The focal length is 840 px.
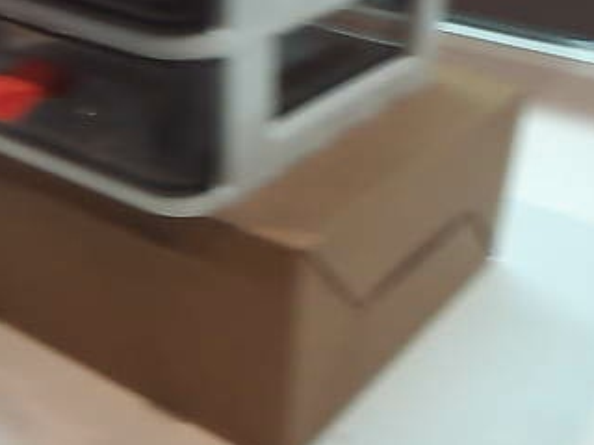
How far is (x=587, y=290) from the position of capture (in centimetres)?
39.5

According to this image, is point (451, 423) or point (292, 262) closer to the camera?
point (292, 262)

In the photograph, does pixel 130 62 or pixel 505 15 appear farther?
pixel 505 15

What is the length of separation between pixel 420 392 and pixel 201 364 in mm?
93

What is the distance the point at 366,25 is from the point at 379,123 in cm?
3.9

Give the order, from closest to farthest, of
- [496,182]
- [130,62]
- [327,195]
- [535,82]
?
[130,62], [327,195], [496,182], [535,82]

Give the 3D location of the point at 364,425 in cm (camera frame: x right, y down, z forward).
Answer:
(2.5, 7.6, 31.3)

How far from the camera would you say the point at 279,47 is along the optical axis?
30.1 centimetres

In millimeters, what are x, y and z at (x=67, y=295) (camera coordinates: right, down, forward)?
(-84, 27, 318)

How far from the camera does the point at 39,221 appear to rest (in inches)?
12.11

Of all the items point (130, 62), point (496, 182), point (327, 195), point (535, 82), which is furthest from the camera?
point (535, 82)

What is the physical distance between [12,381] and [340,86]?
0.167 metres

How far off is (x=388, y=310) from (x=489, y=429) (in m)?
0.059

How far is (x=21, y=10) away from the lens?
0.246 m

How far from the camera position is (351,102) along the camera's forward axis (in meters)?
0.316

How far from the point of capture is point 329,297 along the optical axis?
0.887ft

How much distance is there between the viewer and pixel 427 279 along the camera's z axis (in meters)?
0.343

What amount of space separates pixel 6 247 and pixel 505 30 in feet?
1.597

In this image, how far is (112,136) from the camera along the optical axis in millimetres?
252

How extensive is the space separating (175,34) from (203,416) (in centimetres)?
13.8

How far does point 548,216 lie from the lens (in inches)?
17.85

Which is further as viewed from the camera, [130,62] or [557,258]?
[557,258]

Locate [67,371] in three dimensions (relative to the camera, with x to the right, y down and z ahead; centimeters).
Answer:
(-8.8, 5.8, 33.3)
